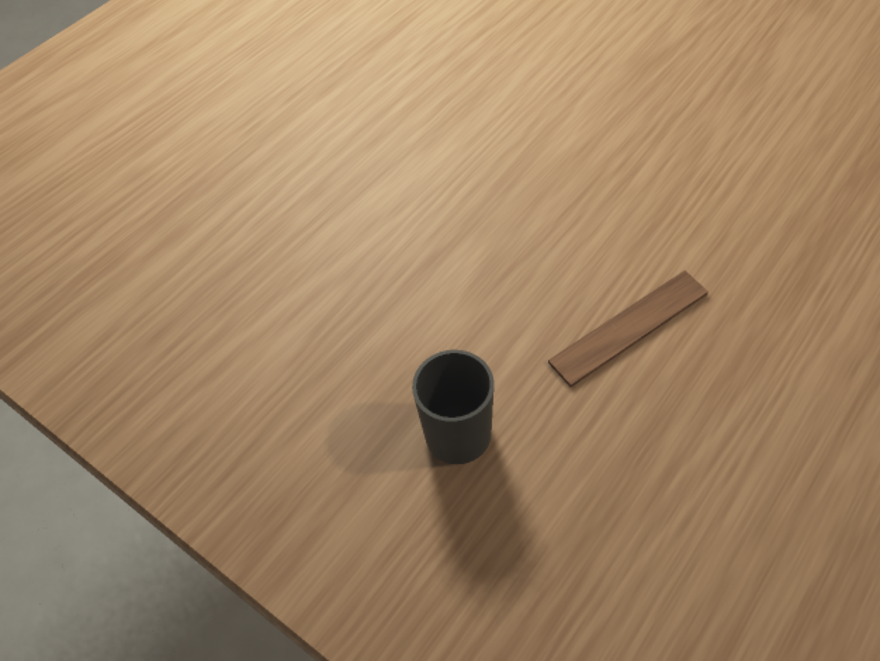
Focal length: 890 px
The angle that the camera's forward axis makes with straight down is 33 deg.
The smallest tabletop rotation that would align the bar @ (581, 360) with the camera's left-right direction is 34 deg.
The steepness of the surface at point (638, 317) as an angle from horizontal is 0 deg.
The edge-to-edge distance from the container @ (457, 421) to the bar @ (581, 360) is 2.2 inches.
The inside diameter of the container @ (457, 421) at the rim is 1.6 inches.
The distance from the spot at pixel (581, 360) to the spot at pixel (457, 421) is 4.7 inches.
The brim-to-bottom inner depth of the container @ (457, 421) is 2.3 inches.
